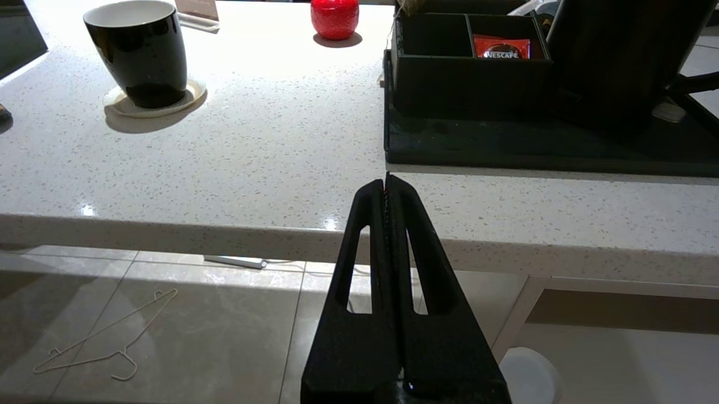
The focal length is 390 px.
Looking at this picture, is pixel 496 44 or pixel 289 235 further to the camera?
pixel 496 44

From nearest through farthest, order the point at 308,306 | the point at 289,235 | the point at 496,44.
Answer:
the point at 289,235, the point at 496,44, the point at 308,306

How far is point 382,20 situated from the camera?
60.0 cm

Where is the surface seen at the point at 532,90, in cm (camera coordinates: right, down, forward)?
(18.0, -11.6, 41.2)

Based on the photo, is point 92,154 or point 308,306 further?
point 308,306

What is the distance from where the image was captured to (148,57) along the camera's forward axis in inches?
15.65

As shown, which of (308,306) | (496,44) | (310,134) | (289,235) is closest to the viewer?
(289,235)

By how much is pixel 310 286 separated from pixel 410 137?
3.261 feet

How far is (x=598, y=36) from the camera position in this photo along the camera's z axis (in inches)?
15.03

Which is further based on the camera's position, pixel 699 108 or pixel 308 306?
pixel 308 306

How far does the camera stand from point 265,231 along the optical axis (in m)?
0.293

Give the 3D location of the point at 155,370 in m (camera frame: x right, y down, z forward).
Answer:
(-0.576, 0.475, 1.092)

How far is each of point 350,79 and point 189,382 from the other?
0.998 m

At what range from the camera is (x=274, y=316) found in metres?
1.212

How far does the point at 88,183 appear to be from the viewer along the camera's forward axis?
0.318 meters

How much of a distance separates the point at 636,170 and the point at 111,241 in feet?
1.477

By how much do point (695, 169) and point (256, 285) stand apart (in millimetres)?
1183

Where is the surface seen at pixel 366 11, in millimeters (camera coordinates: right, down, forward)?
(11, -305, 632)

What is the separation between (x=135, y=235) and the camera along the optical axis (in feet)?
0.993

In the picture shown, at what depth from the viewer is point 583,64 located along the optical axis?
0.403 m

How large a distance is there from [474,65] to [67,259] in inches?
58.17

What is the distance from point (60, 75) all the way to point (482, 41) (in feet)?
1.608

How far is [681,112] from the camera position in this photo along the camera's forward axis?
0.411m
